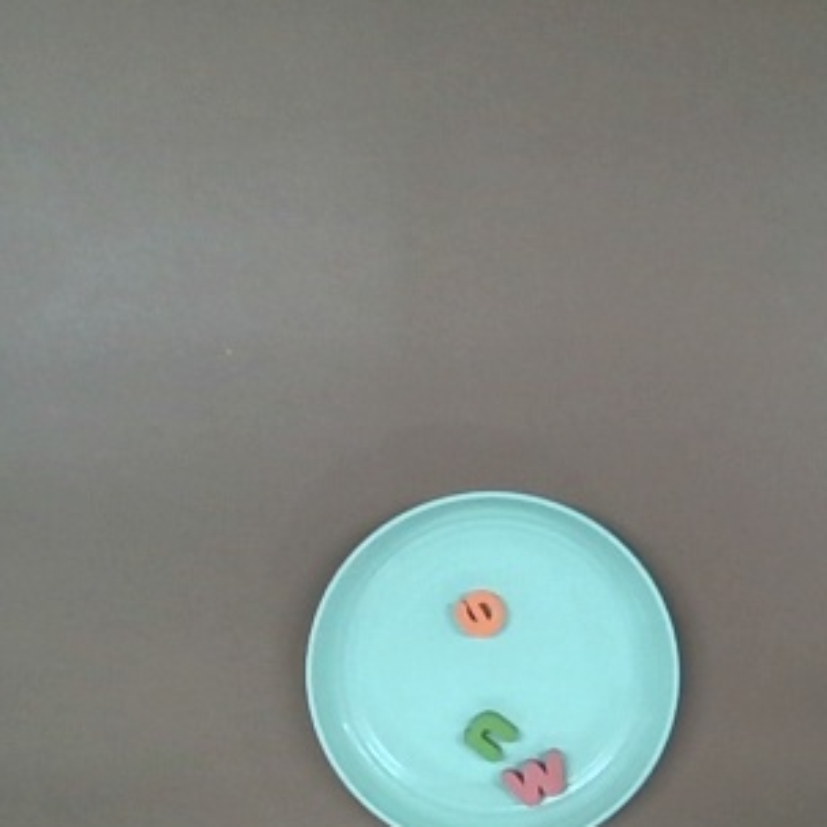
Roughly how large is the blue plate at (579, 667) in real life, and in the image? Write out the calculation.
Actual size ≈ 19.8 cm
Edges: (362, 543), (622, 804)
Size in the image = √((622 - 362)² + (804 - 543)²) = 368 px
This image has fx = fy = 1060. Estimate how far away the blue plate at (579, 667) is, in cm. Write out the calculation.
Depth = focal length · actual size / size in the image = 1060 · 19.8 / 368 = 57.0 cm
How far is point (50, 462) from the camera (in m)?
0.581
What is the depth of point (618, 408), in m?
0.566
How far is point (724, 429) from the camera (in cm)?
56.5
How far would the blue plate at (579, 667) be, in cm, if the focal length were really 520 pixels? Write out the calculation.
Depth = focal length · actual size / size in the image = 520 · 19.8 / 368 = 28.0 cm
